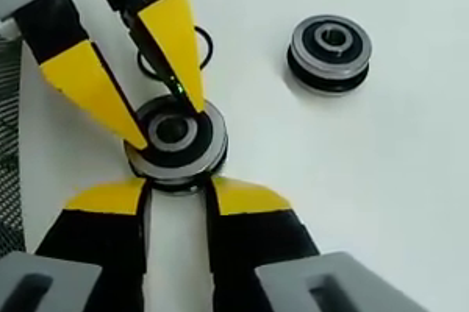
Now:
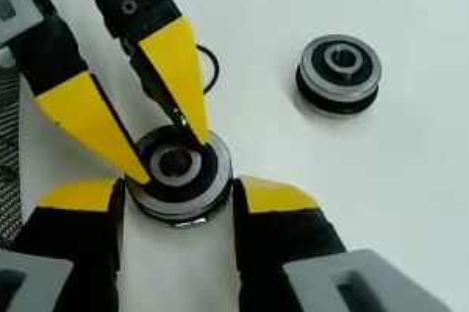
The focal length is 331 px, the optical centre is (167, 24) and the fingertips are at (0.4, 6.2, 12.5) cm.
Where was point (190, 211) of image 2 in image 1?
[186, 176]
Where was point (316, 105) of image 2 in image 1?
[306, 82]
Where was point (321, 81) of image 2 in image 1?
[311, 59]
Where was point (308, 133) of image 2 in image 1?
[298, 109]
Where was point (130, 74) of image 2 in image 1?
[129, 44]
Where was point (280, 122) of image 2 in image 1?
[271, 98]
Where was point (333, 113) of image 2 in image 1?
[323, 90]
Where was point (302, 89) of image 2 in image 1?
[293, 67]
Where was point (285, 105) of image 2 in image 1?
[276, 81]
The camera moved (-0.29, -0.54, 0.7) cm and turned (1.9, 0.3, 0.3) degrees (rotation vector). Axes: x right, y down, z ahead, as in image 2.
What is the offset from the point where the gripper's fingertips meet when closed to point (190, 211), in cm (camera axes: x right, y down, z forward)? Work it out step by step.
Match in image 1: (186, 176)
Lens distortion: too large to triangulate
Depth by eye: about 10.5 cm
Right of the camera: about 0.8 cm
Down from the camera: about 6.7 cm
Offset = (right, down, depth) - fingertips = (0.8, 6.7, 10.5) - (0.4, 6.2, 12.5) = (0.4, 0.5, -2.0) cm
If I closed now, would that point be between the fingertips? yes
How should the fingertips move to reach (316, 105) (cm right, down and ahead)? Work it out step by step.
Match in image 1: (306, 82)
Lens distortion: too large to triangulate
Depth by eye: about 13.7 cm
Right of the camera: about 6.8 cm
Down from the camera: about 3.7 cm
Offset = (right, down, depth) - fingertips = (6.8, 3.7, 13.7) - (0.4, 6.2, 12.5) = (6.4, -2.5, 1.2) cm
If I closed now, would that point be between the fingertips? no
